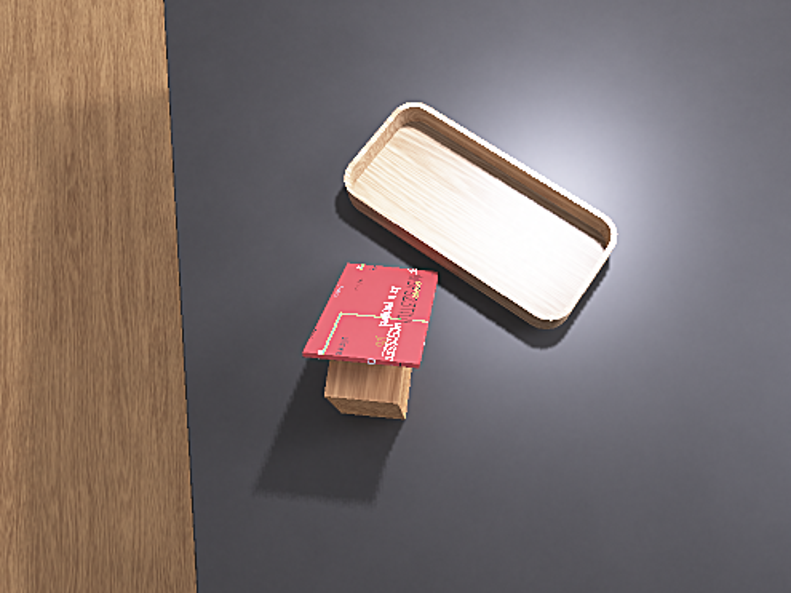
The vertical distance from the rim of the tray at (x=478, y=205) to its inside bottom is 23 mm.
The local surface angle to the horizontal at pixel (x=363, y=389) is 0 deg.
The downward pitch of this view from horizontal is 72 deg.
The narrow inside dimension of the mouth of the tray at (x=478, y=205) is 96 mm.
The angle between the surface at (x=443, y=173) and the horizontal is 0 deg.
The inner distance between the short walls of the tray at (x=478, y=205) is 212 mm.
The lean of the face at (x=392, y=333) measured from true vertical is 44 deg.
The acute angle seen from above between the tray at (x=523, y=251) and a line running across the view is 37 deg.
